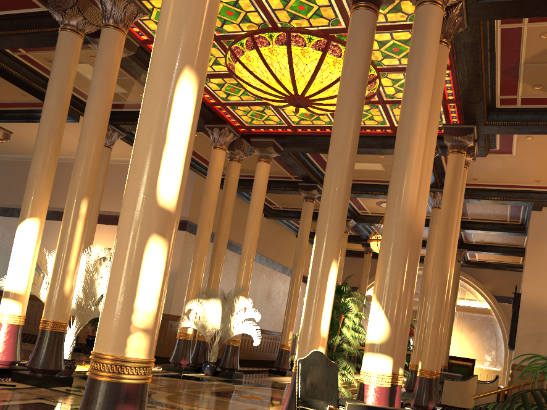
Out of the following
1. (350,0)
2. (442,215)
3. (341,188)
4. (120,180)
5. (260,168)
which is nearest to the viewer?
(341,188)

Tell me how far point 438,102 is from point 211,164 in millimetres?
6975

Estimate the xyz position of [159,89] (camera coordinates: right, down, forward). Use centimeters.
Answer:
(-68, -67, 344)

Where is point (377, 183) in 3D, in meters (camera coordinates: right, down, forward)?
(3.19, -0.66, 16.54)

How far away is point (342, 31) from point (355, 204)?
35.1 ft

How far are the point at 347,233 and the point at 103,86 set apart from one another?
520 inches

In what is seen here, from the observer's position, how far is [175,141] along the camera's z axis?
3388 mm

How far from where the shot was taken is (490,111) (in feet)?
35.2

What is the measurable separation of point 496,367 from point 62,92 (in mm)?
23000

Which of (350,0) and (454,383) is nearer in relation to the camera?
(350,0)

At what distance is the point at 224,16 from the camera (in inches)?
374

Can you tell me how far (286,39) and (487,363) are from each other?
21062 mm

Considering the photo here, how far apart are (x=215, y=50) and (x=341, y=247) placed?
18.5ft

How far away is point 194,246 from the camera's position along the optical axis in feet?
42.0

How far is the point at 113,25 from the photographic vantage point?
877 cm

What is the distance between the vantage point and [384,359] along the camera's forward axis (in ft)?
18.8

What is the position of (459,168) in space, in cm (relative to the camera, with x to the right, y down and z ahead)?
(376, -75, 1087)

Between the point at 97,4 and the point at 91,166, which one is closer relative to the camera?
the point at 91,166

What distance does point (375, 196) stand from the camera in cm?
1693

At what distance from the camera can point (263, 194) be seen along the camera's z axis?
1353 centimetres

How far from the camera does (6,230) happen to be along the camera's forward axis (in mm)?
20401

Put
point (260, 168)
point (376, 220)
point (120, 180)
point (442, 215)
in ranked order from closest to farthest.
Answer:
point (442, 215) < point (260, 168) < point (120, 180) < point (376, 220)

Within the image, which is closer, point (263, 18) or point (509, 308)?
point (263, 18)
